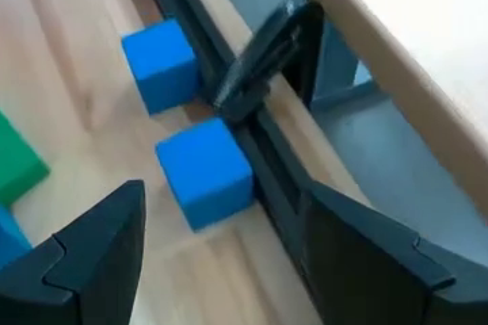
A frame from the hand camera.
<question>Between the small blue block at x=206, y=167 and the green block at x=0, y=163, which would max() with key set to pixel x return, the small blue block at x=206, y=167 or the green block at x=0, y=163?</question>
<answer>The small blue block</answer>
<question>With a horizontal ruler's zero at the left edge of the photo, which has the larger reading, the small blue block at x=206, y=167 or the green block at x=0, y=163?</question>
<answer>The small blue block</answer>
